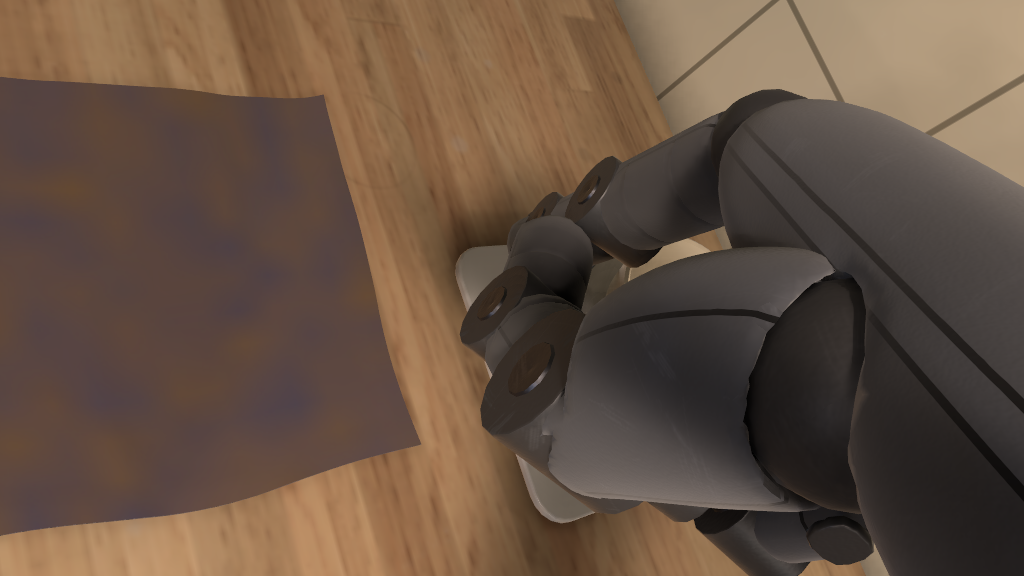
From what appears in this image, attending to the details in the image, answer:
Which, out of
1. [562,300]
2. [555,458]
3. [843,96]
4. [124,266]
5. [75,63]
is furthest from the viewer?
[843,96]

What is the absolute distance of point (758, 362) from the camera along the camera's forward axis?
8.7 centimetres

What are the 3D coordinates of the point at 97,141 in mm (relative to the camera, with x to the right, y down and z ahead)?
(-206, -73, 418)

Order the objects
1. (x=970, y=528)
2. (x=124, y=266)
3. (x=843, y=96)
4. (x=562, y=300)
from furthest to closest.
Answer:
(x=843, y=96), (x=124, y=266), (x=562, y=300), (x=970, y=528)

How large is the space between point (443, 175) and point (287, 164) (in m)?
0.107

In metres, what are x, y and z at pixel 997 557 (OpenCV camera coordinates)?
(0.034, 0.019, 0.060)

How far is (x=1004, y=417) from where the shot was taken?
0.204ft

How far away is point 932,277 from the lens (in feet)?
0.248

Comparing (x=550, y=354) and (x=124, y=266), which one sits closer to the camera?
(x=550, y=354)

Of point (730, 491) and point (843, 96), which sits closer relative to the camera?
point (730, 491)

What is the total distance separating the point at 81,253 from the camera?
390 mm

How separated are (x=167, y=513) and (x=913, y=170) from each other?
0.351 m

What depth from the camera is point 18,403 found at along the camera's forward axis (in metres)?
0.349

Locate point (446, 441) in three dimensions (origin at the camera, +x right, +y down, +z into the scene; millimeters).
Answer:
(-36, 84, 461)

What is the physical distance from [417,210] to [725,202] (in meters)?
0.413

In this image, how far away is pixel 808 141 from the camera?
0.107m

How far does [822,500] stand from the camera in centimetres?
8.6

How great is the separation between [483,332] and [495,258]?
1.195 ft

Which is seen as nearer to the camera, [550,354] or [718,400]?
[718,400]

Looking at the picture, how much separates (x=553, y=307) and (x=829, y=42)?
21.40 inches

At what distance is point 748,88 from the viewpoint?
0.659 m

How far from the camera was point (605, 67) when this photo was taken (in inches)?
27.71

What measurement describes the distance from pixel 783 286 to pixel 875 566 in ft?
2.006
